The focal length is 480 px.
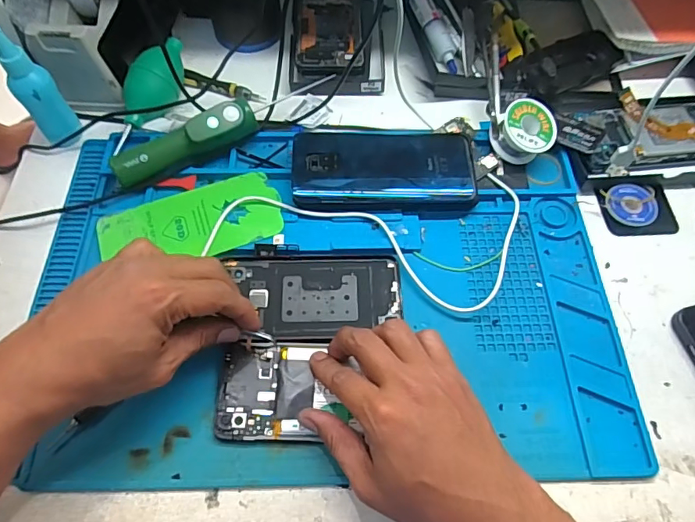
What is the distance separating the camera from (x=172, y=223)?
427 millimetres

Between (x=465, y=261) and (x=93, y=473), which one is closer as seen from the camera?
(x=93, y=473)

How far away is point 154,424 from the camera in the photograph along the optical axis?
1.160 ft

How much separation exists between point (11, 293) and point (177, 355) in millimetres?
192

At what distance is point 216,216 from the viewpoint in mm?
430

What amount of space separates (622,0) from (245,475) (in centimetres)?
64.4

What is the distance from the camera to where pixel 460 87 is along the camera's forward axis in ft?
1.673

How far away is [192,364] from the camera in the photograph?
36.9 cm

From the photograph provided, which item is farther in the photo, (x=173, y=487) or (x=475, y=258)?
(x=475, y=258)

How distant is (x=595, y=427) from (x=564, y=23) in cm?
46.0

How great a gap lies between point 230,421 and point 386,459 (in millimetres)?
129

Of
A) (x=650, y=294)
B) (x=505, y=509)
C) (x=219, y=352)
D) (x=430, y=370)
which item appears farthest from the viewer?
(x=650, y=294)

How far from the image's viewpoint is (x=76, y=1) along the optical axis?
0.470 meters

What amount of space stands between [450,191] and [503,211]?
5.9 centimetres

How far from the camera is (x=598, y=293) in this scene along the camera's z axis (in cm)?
40.9

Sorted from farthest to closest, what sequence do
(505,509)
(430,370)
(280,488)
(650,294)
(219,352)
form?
(650,294) → (219,352) → (280,488) → (430,370) → (505,509)

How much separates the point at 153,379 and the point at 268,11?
0.430m

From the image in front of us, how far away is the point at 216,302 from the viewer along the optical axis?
0.318 meters

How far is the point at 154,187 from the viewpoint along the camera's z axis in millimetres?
449

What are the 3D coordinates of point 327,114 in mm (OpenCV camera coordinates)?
(-21, -156, 508)

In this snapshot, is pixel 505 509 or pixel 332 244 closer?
pixel 505 509

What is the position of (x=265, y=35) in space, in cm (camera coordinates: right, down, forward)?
(-9.5, -25.9, 54.9)

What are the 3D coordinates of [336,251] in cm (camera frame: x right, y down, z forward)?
(-1.0, -0.9, 42.0)
